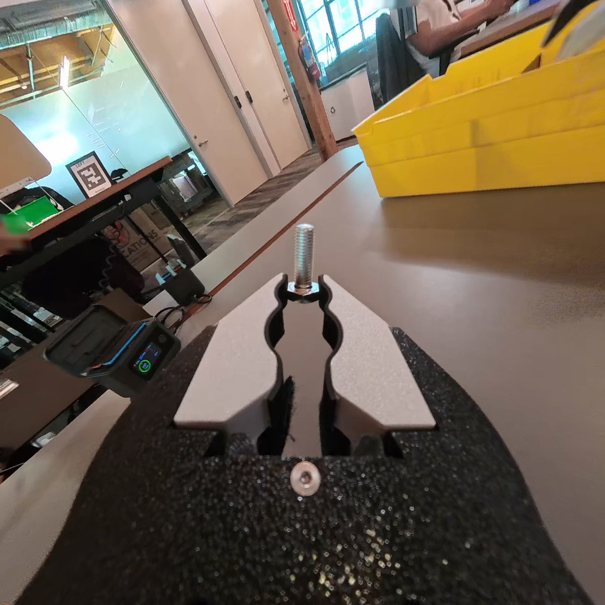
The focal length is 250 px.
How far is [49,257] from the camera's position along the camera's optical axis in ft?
3.828

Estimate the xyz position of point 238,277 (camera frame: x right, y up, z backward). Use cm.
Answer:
(-10.1, 4.0, -40.3)

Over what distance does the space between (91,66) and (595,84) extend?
4.340 meters

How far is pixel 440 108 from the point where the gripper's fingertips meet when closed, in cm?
24.5

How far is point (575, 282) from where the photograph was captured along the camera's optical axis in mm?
170

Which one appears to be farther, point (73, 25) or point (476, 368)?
point (73, 25)

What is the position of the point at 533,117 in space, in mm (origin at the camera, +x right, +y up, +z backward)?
(194, 156, -213)

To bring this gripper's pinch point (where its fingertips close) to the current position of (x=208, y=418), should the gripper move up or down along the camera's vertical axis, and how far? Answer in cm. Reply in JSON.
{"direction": "down", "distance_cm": 4.4}

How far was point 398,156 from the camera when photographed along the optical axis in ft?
1.051

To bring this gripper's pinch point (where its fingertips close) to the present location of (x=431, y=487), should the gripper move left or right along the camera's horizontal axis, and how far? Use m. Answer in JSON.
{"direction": "right", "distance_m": 0.024}

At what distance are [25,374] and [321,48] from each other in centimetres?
611.4

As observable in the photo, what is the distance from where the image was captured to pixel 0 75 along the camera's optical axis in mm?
2428

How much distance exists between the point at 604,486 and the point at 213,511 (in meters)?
0.156

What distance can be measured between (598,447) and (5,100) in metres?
4.251

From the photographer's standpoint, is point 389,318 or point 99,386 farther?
point 99,386

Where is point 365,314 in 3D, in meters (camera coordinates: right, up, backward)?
(0.025, -0.005, -0.101)

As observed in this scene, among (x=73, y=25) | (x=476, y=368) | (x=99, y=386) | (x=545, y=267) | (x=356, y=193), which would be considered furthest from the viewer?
(x=73, y=25)

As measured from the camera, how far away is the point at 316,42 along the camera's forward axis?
437.7 cm

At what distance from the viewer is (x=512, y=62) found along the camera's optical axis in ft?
1.100

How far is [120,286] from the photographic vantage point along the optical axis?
1793mm

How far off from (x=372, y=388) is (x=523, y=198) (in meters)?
0.302

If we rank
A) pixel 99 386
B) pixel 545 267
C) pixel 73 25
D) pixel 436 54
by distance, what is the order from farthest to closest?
pixel 73 25 > pixel 436 54 > pixel 99 386 > pixel 545 267

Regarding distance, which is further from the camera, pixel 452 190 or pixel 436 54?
pixel 436 54

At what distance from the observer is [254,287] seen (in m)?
0.357

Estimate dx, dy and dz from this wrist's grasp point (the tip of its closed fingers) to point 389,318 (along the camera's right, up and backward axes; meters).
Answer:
(0.073, -0.029, -0.062)

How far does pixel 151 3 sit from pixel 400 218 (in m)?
4.668

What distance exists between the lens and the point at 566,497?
0.106m
